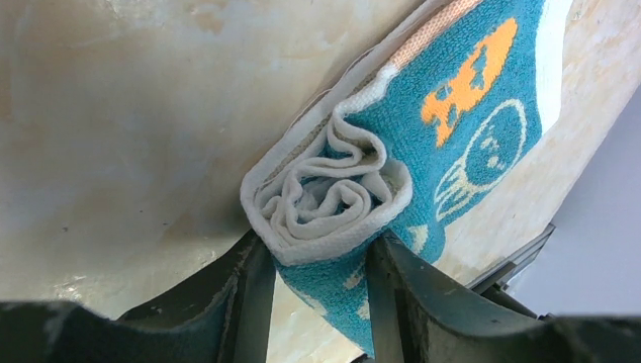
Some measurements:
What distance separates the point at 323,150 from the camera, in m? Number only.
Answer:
0.133
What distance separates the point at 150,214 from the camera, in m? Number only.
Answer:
0.112
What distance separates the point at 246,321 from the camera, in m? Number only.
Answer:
0.087
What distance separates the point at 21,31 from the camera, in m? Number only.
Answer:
0.071
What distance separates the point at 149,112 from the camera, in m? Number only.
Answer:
0.096
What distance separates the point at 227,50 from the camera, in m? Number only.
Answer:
0.102
